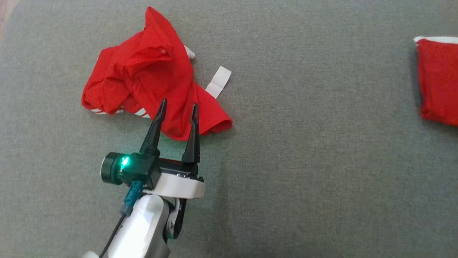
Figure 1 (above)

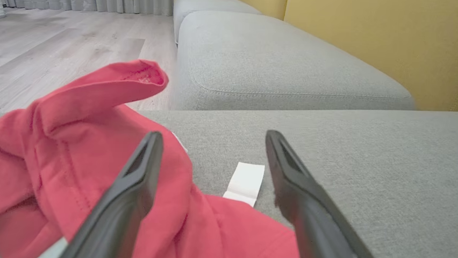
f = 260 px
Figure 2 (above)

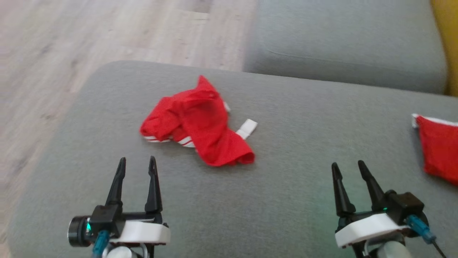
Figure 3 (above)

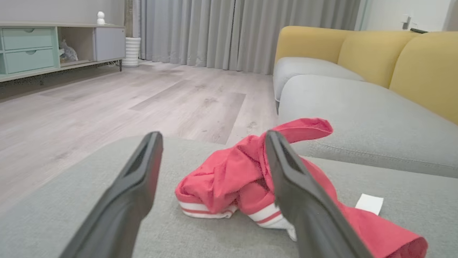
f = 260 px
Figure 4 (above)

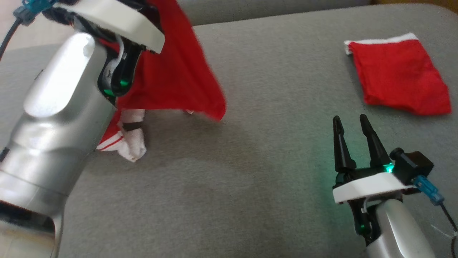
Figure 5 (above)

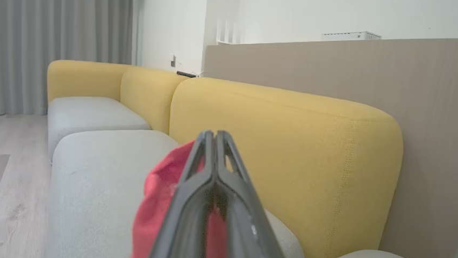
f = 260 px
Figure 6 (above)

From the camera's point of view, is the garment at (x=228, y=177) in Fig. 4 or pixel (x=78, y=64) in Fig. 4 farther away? pixel (x=78, y=64) in Fig. 4
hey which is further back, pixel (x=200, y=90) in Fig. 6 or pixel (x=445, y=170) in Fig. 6 pixel (x=200, y=90) in Fig. 6
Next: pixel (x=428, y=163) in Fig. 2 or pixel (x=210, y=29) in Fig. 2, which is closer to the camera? pixel (x=428, y=163) in Fig. 2
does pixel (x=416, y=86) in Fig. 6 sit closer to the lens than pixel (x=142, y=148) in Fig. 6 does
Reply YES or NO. YES
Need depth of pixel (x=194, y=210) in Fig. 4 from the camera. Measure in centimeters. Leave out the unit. 29.2
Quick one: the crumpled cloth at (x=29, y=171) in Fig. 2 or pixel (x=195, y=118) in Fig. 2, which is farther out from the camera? pixel (x=195, y=118) in Fig. 2
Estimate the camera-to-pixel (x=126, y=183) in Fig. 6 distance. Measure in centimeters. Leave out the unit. 78.7
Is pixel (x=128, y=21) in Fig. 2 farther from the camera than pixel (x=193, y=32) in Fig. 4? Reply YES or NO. NO
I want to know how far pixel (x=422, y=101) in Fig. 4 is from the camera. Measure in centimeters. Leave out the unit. 122.8
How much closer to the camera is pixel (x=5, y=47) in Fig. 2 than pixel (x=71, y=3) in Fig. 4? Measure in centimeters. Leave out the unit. 76.2
